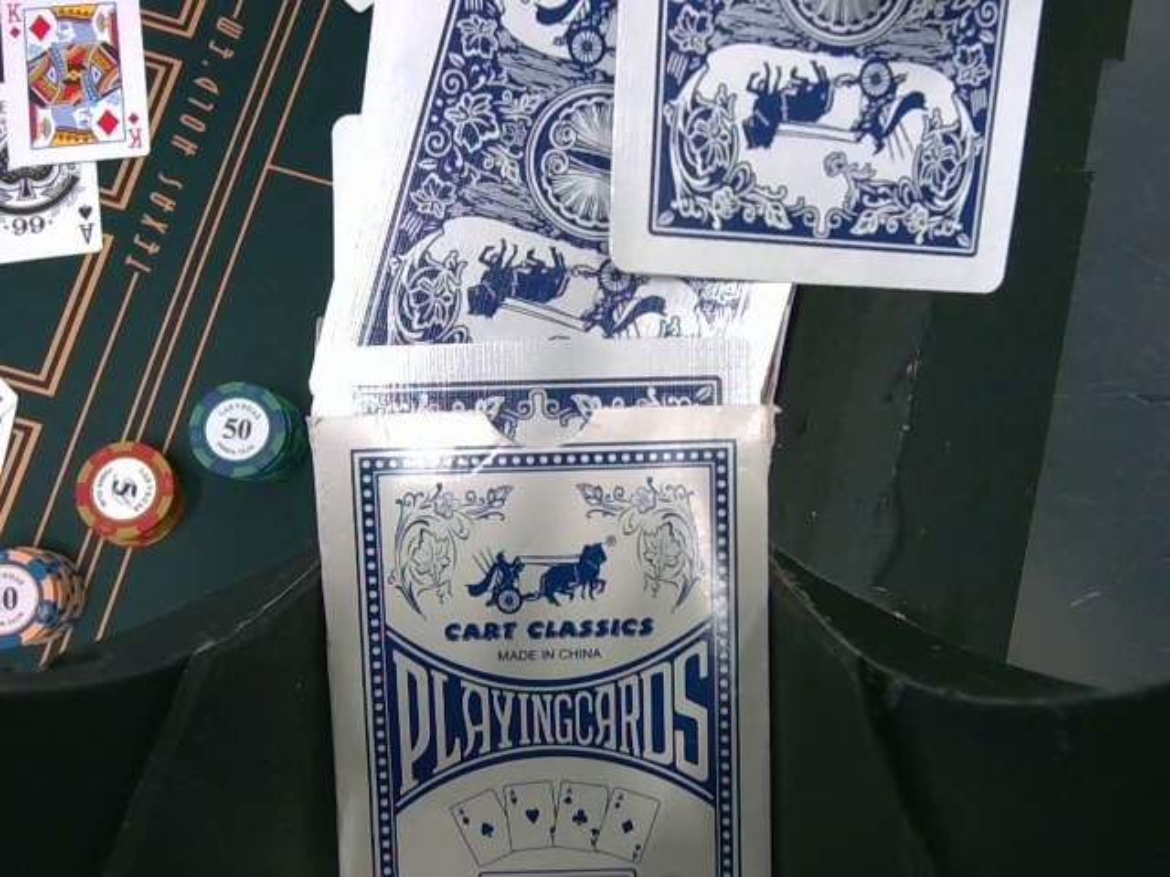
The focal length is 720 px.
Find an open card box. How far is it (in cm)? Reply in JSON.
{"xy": [549, 676], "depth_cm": 10.2}
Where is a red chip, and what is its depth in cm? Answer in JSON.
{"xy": [125, 490], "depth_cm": 29.8}
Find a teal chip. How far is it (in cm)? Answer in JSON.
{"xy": [238, 432], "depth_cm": 29.7}
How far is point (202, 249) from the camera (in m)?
0.332
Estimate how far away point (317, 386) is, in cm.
10.2
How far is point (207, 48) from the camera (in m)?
0.343
